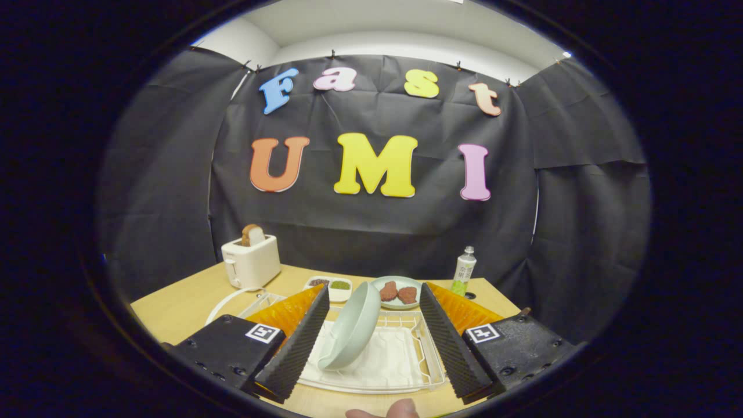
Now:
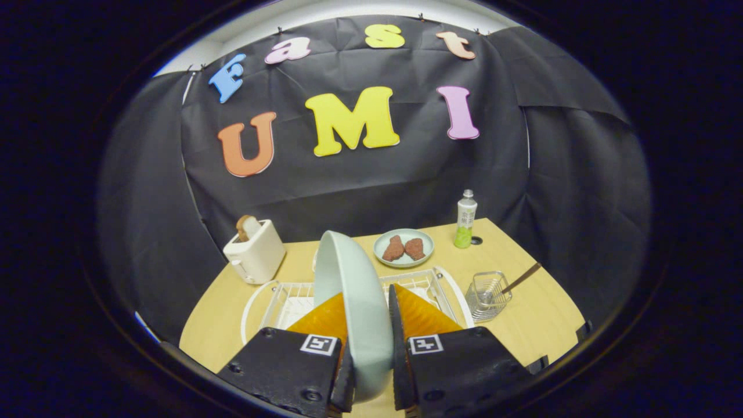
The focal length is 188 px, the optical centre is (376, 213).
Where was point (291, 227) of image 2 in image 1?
[292, 251]
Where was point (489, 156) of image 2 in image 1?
[496, 219]
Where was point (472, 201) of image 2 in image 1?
[472, 258]
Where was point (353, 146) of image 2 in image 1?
[370, 190]
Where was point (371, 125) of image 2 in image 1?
[392, 173]
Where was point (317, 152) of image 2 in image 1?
[336, 188]
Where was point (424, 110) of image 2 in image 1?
[442, 166]
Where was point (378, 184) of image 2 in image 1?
[385, 231]
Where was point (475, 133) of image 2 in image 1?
[486, 195]
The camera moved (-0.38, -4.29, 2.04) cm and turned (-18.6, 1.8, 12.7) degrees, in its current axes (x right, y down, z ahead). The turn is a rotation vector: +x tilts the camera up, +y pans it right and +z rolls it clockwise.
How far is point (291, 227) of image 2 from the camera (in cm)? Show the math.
Match in image 1: (292, 251)
Lens distortion: too large to triangulate
Depth ≈ 81.9 cm
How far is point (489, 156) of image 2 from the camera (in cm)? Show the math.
Match in image 1: (496, 219)
Lens distortion: too large to triangulate
Depth ≈ 72.5 cm
